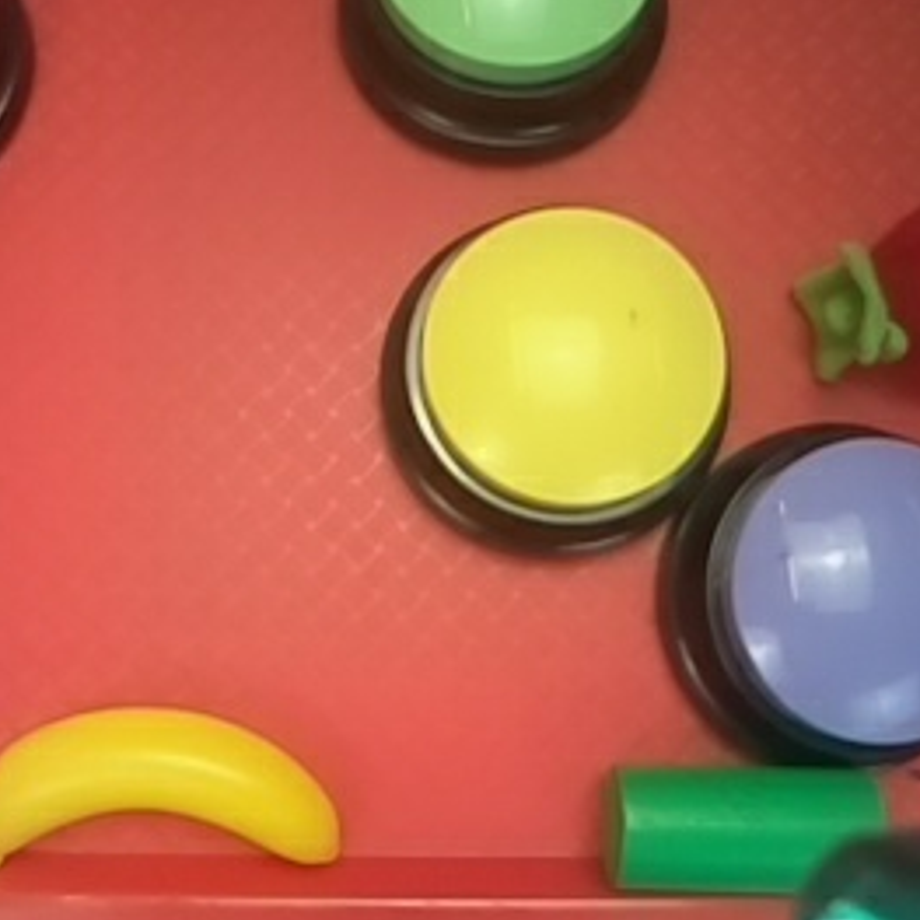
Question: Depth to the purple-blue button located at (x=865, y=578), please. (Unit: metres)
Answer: I'd estimate 0.260 m.

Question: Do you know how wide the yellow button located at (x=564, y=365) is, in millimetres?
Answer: I'd say 70 mm.

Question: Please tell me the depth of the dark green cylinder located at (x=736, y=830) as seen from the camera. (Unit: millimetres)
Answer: Estimated at 260 mm.

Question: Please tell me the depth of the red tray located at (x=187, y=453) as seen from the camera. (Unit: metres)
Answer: The red tray located at (x=187, y=453) sits about 0.295 m away.

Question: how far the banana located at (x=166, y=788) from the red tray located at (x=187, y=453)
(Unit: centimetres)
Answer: I'd say 8.6 cm.

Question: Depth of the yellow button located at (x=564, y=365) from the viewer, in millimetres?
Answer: Depth: 258 mm.

